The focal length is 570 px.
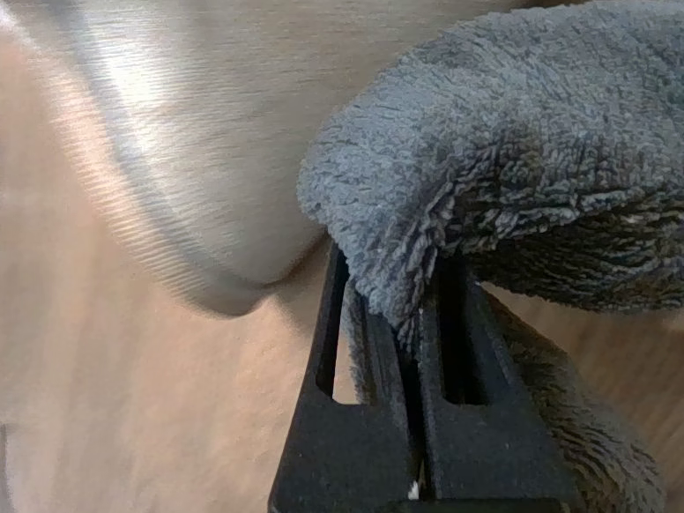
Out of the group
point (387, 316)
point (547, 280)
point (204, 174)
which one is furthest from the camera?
point (204, 174)

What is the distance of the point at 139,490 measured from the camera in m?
0.556

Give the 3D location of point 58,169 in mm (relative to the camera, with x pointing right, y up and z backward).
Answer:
(-313, 96, -632)

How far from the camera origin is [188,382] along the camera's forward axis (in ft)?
1.565

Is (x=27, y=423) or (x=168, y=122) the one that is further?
(x=27, y=423)

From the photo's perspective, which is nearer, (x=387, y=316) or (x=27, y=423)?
(x=387, y=316)

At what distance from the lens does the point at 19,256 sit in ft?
2.503

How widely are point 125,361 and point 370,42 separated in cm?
45.5

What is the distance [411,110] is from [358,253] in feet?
0.097

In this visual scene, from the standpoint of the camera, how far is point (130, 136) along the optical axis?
23.4 centimetres

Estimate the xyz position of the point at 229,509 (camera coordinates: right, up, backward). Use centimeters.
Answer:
(-8.7, -19.7, -44.7)

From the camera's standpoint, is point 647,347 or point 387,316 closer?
point 387,316

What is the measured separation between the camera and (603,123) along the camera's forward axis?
0.114m

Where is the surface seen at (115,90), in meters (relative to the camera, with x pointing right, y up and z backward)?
(-0.090, 0.067, -0.228)

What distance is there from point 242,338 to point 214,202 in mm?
193

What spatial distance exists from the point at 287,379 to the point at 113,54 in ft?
0.784

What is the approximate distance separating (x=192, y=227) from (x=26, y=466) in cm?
74.0

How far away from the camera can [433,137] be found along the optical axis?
102 millimetres

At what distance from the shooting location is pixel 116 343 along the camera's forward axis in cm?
56.8

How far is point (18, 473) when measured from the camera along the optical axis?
2.751 ft

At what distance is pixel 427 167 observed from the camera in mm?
101

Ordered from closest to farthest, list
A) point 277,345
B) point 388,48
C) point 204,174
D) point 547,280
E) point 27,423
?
point 547,280 → point 388,48 → point 204,174 → point 277,345 → point 27,423

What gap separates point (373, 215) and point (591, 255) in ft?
0.183
